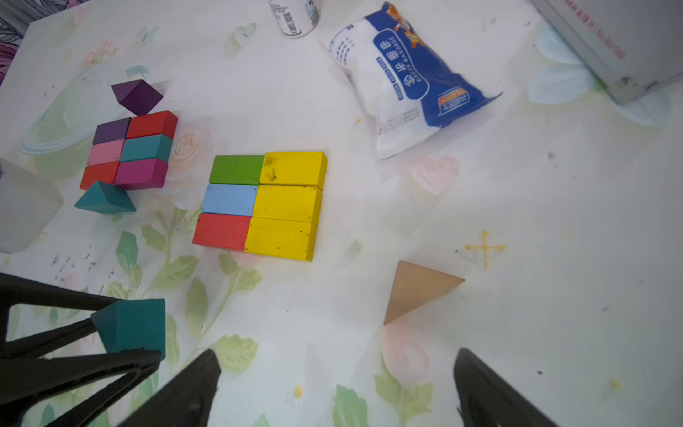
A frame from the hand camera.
Of the two, the purple triangle at [136, 96] and the blue-and-white packet at [406, 74], the farther is the purple triangle.
Of the two, the light blue block at [228, 199] and point [263, 98], the farther is point [263, 98].
Of the two, point [416, 100] and point [186, 219], the farther is point [186, 219].
Of the two, the green block at [236, 169] and point [67, 254], the farther is point [67, 254].
